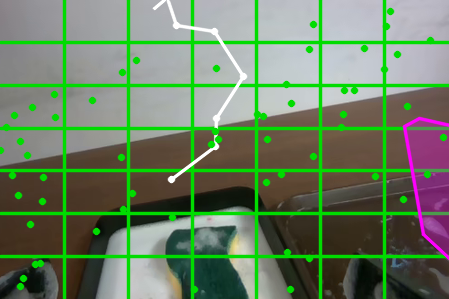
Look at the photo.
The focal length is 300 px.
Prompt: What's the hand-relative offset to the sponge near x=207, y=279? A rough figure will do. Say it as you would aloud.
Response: Right by four millimetres / down by one hundred thirty-one millimetres / forward by one hundred eighteen millimetres.

